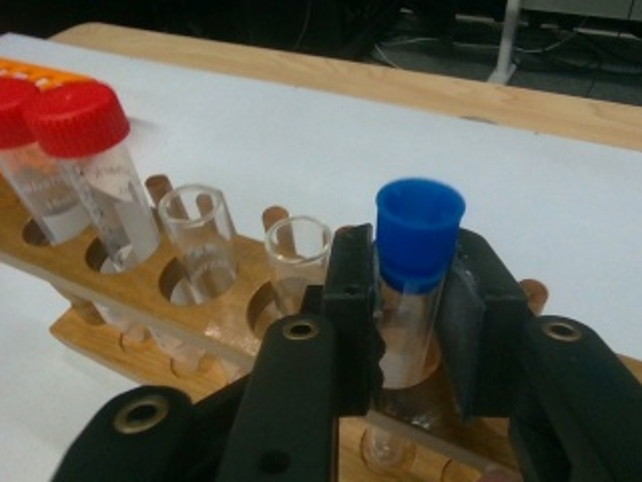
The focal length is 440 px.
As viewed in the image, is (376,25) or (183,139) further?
(376,25)

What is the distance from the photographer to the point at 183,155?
32.8 cm

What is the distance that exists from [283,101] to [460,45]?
5.662 ft

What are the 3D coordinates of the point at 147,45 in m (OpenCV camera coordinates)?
(-0.202, -0.230, 0.531)

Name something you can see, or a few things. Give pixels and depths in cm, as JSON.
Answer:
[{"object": "blue-capped tube", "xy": [414, 292], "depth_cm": 7.7}, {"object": "wooden rack", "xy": [61, 264], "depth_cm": 14.0}]

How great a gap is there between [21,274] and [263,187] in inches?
5.75

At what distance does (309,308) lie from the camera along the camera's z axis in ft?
0.279

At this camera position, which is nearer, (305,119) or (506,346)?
(506,346)

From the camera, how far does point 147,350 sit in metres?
0.198

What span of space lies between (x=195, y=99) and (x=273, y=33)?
50.30 inches

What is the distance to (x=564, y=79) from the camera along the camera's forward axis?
4.945 ft

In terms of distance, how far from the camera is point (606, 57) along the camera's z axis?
5.155 feet

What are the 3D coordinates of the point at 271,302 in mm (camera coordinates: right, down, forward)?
(-14, 18, 127)

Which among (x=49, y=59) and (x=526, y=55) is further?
(x=526, y=55)

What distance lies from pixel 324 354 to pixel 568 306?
0.180m

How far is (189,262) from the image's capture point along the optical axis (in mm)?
118

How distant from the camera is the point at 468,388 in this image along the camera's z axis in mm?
75

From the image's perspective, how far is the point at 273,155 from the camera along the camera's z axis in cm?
31.4
